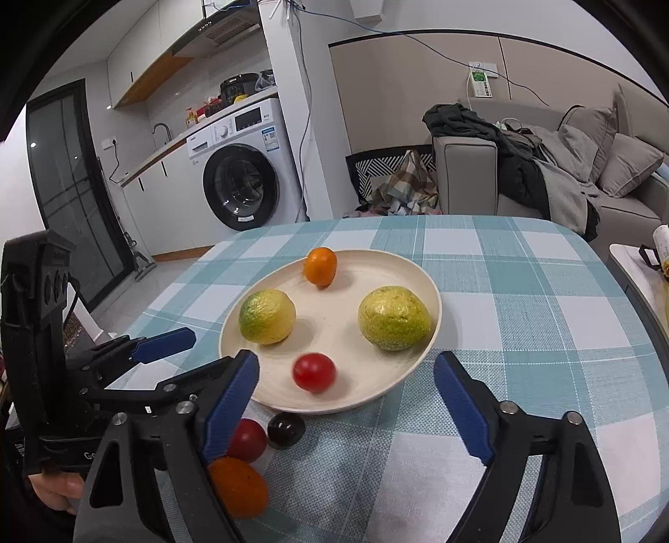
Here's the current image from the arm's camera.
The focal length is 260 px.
The extra depth of the point at (419, 252) over the point at (471, 274) is 5.6cm.
For the point at (291, 287) versus the point at (269, 293), closer to the camera is the point at (269, 293).
Along the optical axis, the point at (322, 308) is offset behind the point at (402, 304) by 8.6cm.
Relative to the camera, the point at (412, 245) sits at a depth of 34.2cm.
The distance of the point at (412, 245) from the point at (471, 274) is about 10.1cm.
Taking depth into account, the point at (402, 304) and the point at (322, 308) are 10.8cm apart.
The distance separating the point at (291, 287) and the point at (419, 252) is roughly 16.8cm.
